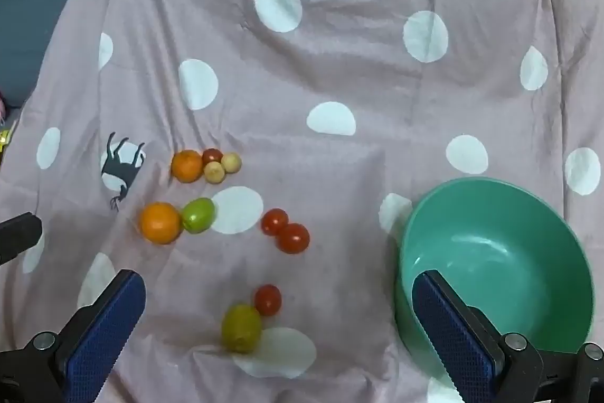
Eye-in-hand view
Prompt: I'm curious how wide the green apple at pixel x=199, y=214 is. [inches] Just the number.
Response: 1.6

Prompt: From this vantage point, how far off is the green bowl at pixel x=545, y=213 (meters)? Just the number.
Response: 0.248

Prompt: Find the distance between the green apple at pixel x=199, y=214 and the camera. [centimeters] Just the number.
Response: 34.2

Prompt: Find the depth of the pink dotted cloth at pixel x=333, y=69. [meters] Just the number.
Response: 0.420

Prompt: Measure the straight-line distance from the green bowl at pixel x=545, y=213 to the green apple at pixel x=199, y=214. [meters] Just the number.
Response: 0.369

